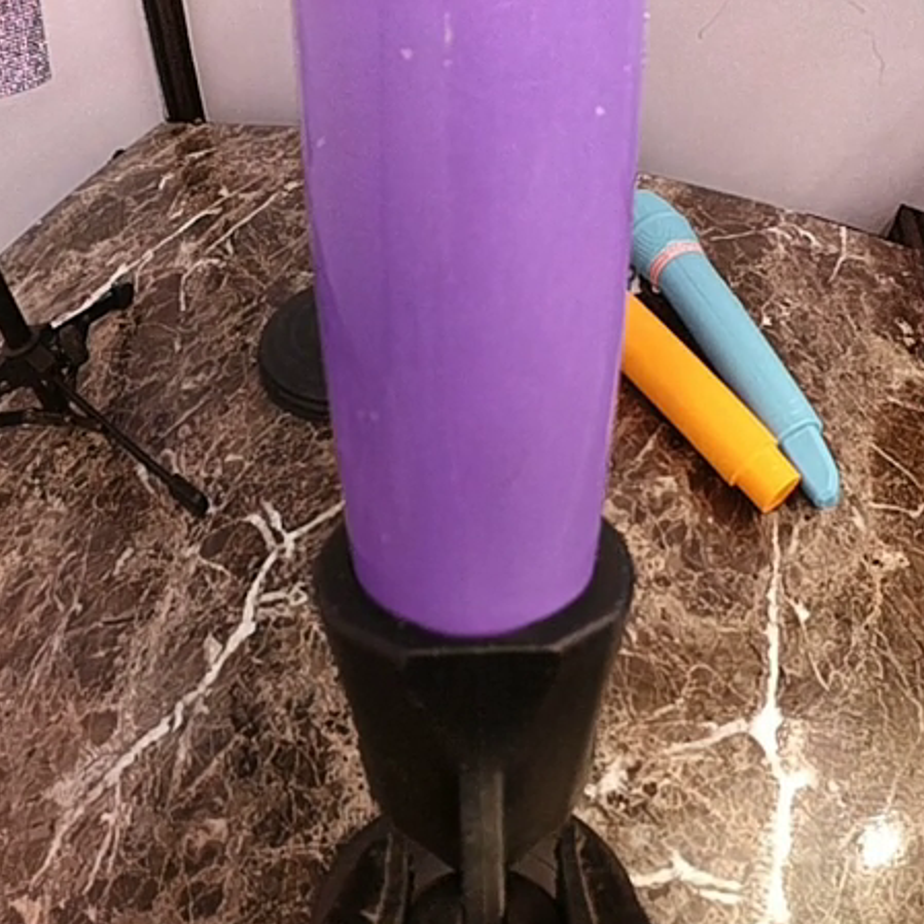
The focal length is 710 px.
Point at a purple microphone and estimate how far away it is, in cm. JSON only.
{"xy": [470, 124], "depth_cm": 5.4}
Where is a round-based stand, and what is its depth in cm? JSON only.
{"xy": [291, 367], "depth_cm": 35.2}
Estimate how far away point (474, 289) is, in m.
0.061
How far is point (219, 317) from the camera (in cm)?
40.2
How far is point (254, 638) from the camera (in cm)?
28.0
